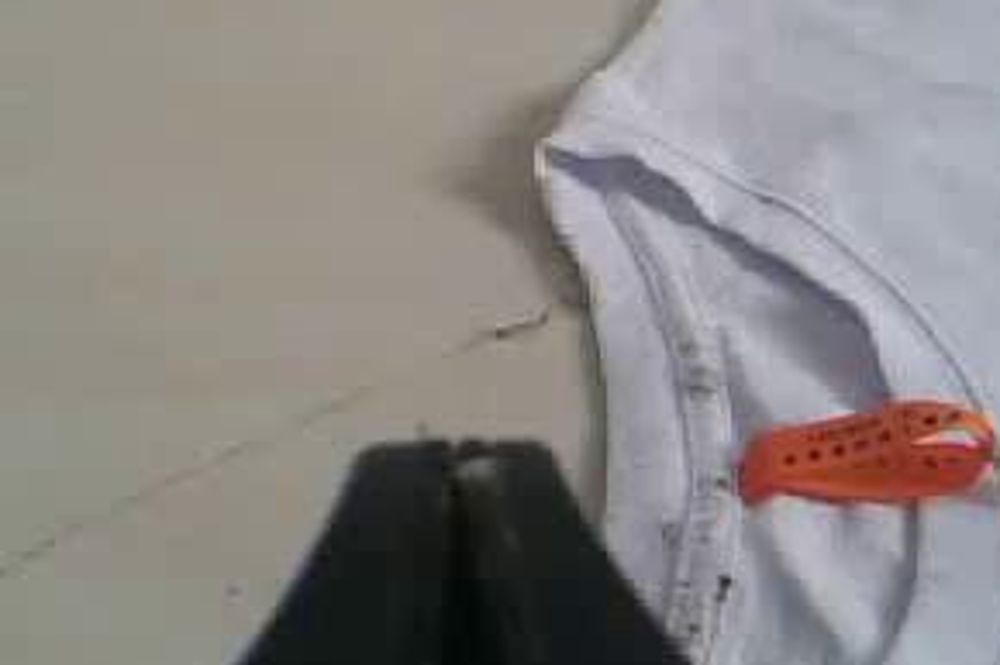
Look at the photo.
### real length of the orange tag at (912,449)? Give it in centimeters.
4.8 centimeters

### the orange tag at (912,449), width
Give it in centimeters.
1.7 centimeters

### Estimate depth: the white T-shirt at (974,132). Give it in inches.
17.6 inches

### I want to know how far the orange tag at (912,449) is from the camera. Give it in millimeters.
338 millimeters

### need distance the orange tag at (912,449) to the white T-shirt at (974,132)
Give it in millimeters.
135 millimeters

